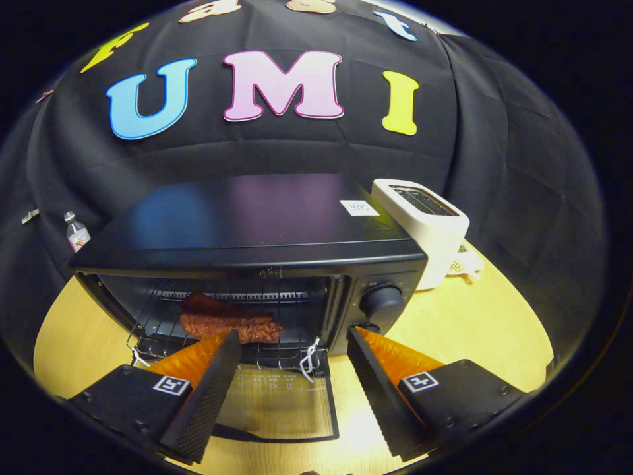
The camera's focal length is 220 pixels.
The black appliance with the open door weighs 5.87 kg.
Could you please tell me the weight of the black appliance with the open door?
The black appliance weighs 5.87 kg.
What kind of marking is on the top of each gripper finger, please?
Each finger has a square black-and-white marker on it.
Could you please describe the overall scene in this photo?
A two-fingered gripper is reaching towards a black appliance with its door open, and a reddish-brown item rests on the rack inside. The appliance stands on a light wooden table beside a white device. Behind it hangs a dark cloth decorated with colourful letters.
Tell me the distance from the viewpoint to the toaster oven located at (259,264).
12 centimetres.
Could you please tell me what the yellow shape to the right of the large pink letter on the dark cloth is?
A letter I.
